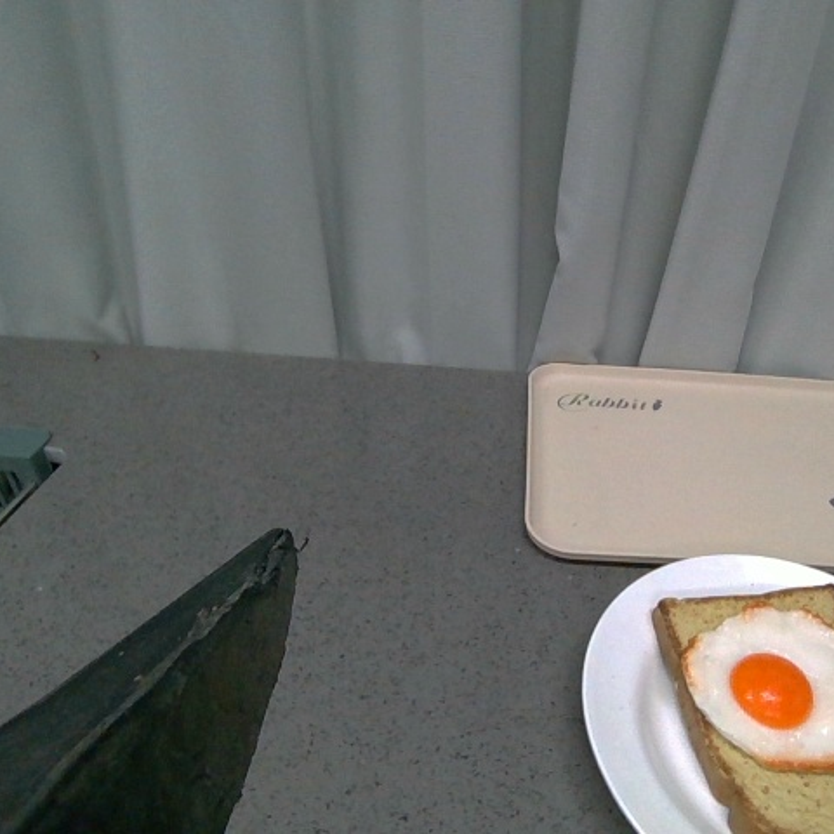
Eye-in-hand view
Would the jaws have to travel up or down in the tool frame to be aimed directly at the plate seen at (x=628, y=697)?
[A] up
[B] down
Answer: [B] down
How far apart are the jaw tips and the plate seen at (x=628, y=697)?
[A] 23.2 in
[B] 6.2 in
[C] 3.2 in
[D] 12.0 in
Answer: [D] 12.0 in
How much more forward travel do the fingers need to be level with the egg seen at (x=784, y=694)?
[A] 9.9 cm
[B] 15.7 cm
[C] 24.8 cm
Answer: [B] 15.7 cm
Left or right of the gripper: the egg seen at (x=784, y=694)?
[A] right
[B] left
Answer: [A] right
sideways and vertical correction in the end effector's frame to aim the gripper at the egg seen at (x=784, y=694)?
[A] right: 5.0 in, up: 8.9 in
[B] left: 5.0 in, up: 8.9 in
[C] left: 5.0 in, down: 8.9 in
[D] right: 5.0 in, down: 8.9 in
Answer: [D] right: 5.0 in, down: 8.9 in
